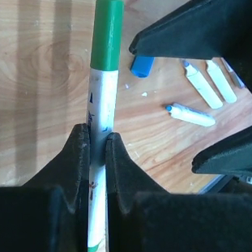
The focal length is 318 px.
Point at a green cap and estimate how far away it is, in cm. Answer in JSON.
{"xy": [107, 35], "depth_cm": 13.2}
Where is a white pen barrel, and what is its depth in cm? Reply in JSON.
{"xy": [102, 104], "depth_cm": 13.8}
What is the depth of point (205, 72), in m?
0.331
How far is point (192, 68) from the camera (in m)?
0.288
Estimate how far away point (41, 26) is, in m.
0.161
